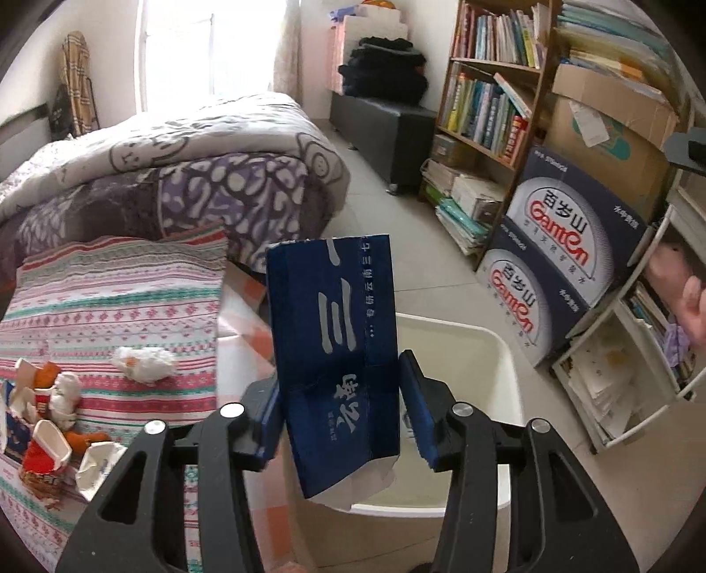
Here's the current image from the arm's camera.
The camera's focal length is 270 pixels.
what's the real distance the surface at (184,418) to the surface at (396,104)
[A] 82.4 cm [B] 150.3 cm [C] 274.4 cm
B
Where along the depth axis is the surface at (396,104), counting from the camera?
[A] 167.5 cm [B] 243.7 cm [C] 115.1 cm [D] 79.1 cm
C
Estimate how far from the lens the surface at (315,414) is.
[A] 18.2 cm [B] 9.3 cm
B
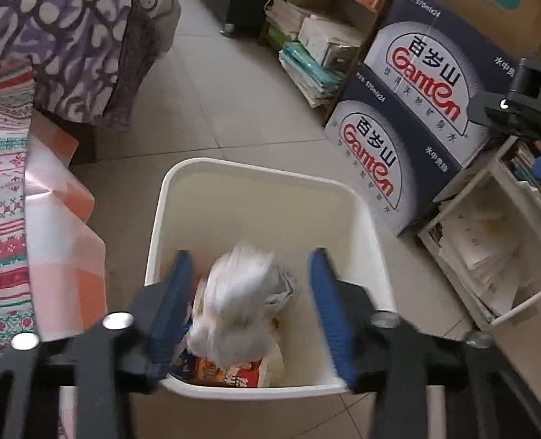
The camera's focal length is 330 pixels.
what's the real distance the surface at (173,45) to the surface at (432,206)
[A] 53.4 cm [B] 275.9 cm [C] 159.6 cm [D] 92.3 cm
D
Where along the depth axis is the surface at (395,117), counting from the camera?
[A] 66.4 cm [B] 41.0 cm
A
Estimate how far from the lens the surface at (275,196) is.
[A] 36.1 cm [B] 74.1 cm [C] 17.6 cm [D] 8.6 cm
A
